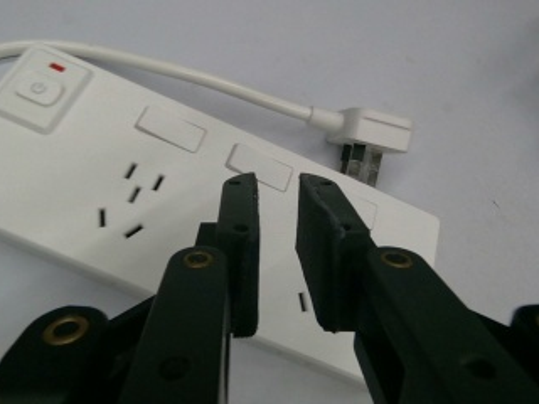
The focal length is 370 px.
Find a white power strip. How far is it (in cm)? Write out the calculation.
Location: (83, 165)
Edges: (141, 295), (216, 120)
Size in the image = √((216 - 141)² + (295 - 120)²) = 190 px
True size ≈ 8.5 cm
Distance from the camera = focal length · true size / size in the image = 370 · 8.5 / 190 = 16.6 cm
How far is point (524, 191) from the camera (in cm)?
23.1
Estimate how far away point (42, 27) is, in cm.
20.3
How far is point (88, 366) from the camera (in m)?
0.054
